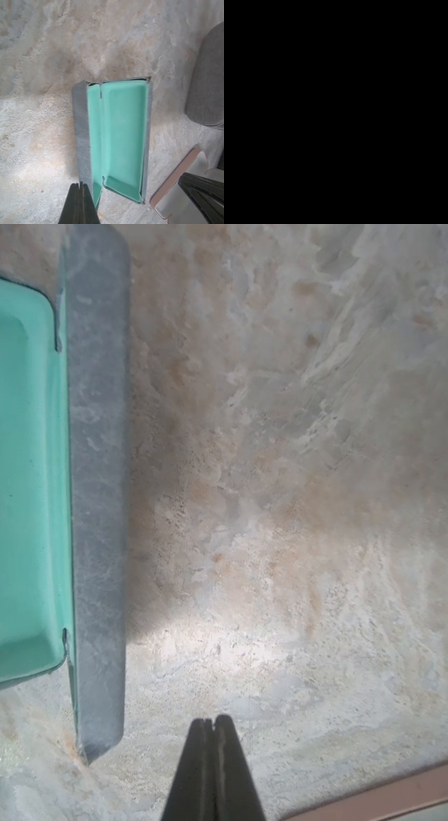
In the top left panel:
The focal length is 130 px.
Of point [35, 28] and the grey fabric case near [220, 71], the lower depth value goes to point [35, 28].
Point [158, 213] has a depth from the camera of 31.4 cm.
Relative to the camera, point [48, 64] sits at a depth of 14.1 cm.
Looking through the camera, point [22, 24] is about 12.0 cm away.
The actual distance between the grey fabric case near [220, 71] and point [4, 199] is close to 35.9 cm.
